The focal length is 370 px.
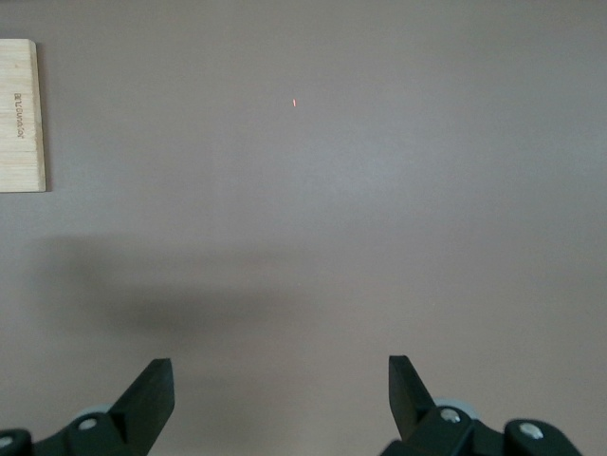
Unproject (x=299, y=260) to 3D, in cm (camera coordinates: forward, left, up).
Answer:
(62.2, 1.1, -5.3)

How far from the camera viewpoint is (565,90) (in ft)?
1.993

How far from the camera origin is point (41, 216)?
60.8cm

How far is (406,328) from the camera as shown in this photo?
634 mm

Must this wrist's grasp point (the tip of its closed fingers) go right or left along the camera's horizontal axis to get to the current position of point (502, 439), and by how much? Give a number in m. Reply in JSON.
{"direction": "right", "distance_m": 0.065}

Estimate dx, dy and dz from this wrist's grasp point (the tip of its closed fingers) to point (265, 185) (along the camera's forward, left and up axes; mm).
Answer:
(448, 57, 132)

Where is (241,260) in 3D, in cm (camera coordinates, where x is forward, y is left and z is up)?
(62.0, 10.9, -5.3)

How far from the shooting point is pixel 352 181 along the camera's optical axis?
0.614m

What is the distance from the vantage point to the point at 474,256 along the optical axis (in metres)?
0.627

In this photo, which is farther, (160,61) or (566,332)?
(566,332)

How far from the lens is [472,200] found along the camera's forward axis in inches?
24.38

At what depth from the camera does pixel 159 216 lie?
0.612 meters

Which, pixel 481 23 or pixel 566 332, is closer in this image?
pixel 481 23

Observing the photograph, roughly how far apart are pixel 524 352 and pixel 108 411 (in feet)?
2.332

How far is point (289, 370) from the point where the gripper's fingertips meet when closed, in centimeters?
50.7

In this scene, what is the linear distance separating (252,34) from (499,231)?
0.526 metres

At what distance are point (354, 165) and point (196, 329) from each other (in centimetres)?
38.5

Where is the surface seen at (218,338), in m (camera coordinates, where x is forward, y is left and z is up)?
(0.629, 0.150, -0.187)

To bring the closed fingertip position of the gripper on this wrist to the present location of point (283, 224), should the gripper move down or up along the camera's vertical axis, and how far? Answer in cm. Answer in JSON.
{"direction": "up", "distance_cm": 6.8}

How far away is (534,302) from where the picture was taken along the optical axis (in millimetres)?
635

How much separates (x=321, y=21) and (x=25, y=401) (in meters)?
0.817

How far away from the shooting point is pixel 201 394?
2.086ft

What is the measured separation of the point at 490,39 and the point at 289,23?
0.332m

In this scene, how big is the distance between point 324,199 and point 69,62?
1.548 ft
